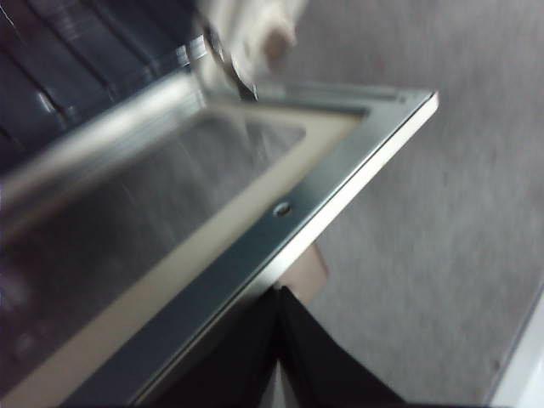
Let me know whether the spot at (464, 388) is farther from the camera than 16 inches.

no

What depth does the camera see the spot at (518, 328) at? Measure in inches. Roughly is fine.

approx. 13 inches

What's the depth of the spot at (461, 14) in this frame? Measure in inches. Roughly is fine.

approx. 18 inches

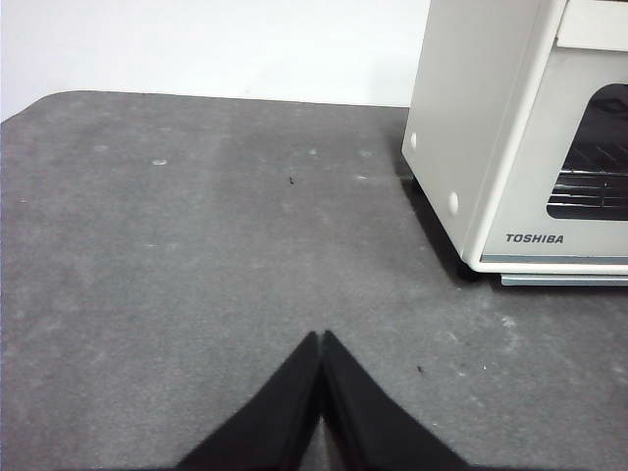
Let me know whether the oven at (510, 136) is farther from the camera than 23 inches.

no

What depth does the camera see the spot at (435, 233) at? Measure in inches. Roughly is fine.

approx. 16 inches

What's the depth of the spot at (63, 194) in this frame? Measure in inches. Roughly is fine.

approx. 16 inches

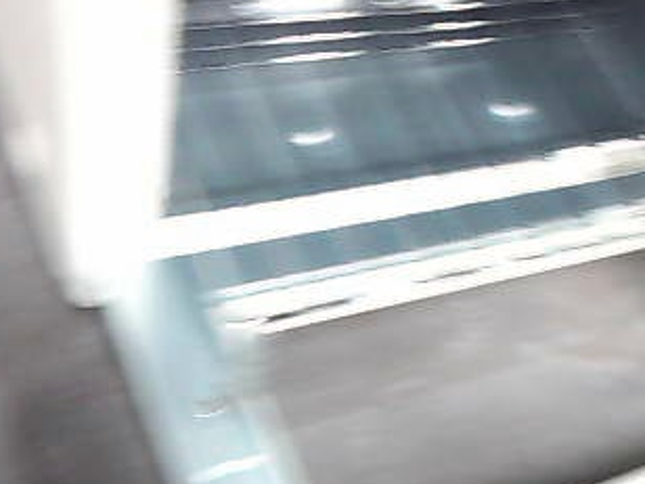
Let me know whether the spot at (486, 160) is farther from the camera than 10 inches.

yes

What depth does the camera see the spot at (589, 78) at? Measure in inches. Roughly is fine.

approx. 19 inches

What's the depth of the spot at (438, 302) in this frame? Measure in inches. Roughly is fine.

approx. 16 inches

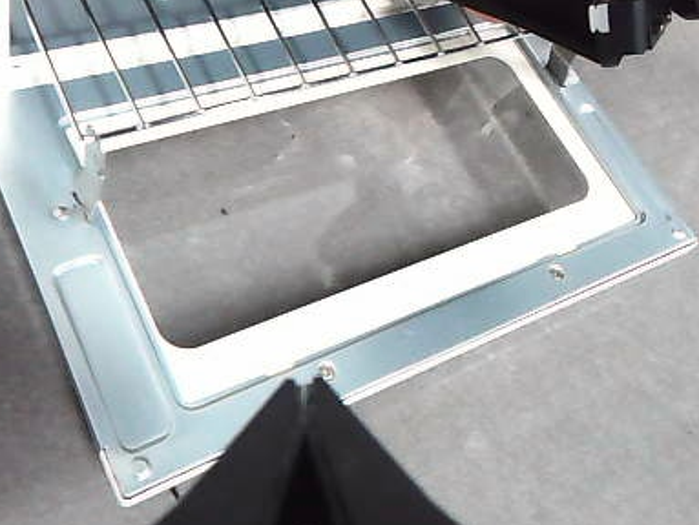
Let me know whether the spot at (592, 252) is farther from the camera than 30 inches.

no

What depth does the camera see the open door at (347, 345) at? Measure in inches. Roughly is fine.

approx. 14 inches

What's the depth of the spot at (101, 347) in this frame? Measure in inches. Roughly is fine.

approx. 13 inches

